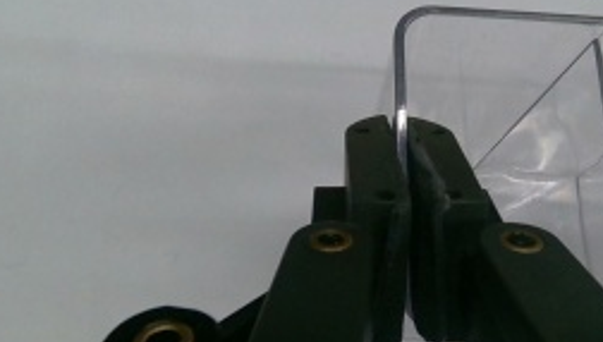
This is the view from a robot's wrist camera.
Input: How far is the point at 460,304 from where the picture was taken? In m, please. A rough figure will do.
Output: Around 0.08 m
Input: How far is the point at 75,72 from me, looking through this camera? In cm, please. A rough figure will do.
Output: Around 20 cm
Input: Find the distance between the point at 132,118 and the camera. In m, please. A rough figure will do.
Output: Around 0.20 m
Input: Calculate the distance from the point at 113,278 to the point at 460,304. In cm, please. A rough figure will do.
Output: Around 13 cm
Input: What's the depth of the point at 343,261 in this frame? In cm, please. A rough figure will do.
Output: Around 7 cm
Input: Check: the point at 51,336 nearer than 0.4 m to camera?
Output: Yep
